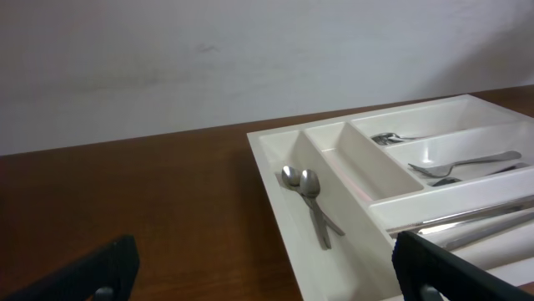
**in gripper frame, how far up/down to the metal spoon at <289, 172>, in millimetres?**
Shift 132 millimetres down.

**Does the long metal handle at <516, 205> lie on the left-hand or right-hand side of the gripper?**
Right for the long metal handle at <516, 205>.

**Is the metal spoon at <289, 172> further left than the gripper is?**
No.

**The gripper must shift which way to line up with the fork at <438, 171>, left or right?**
The answer is right.

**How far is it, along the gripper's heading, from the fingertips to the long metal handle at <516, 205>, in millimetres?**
Approximately 189 millimetres.

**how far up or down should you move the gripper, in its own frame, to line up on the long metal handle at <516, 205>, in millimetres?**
Move 126 millimetres down.

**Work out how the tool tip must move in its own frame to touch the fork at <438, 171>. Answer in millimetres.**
It's 250 millimetres right, 128 millimetres down and 270 millimetres forward in the gripper's frame.

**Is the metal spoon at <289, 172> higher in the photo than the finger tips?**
Yes.

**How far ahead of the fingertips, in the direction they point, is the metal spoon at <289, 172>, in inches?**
That'd be 10.8 inches.

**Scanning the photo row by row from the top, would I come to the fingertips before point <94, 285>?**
Yes.

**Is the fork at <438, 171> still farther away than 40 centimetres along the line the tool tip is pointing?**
No.

